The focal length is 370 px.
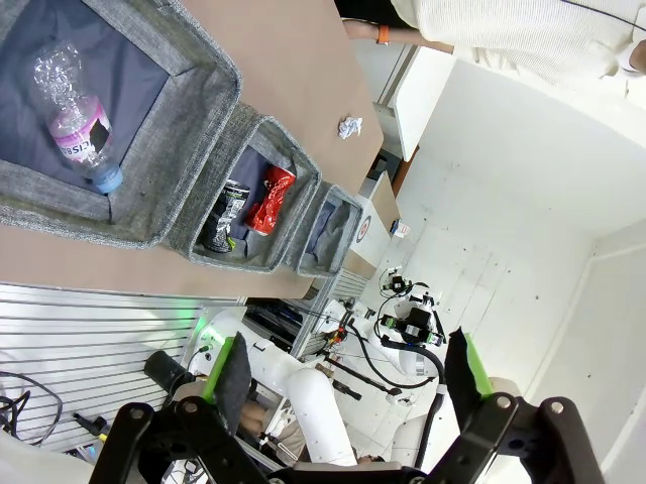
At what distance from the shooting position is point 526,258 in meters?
3.321

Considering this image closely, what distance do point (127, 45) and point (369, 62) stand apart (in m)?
1.096

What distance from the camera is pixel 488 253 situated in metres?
3.428

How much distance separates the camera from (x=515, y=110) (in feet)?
7.272

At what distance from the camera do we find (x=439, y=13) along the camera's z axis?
0.585 m

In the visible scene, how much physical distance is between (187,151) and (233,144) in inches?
2.74

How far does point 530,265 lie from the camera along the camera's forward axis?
3.301 metres

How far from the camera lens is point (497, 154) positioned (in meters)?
2.887

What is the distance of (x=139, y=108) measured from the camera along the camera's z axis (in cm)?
35.4

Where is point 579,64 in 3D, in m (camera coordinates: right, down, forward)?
(0.517, -0.378, 0.554)

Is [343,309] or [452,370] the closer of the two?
[452,370]

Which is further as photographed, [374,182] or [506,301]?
[506,301]

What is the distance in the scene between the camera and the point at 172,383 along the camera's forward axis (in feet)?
2.554

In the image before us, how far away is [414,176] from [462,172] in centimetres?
52.0

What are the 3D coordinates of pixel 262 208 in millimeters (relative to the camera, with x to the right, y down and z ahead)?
(-115, -71, 637)

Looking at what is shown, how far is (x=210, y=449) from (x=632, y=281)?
3.397 m

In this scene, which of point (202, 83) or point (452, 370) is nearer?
point (452, 370)
